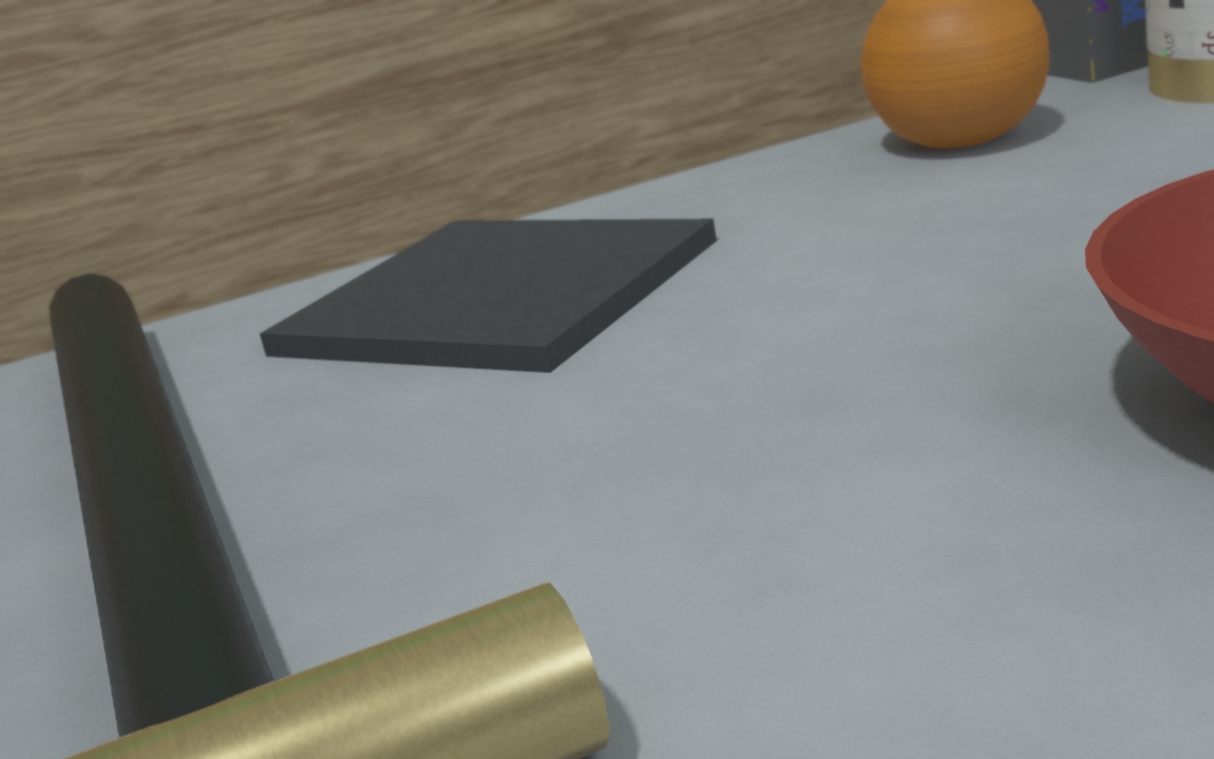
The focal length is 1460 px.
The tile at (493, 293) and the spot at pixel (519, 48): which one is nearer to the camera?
the tile at (493, 293)
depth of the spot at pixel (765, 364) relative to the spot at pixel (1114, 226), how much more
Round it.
5 cm
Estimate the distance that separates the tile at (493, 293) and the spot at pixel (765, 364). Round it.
10 cm
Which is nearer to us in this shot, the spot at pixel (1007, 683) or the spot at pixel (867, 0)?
the spot at pixel (1007, 683)
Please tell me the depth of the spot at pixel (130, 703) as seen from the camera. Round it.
22 cm
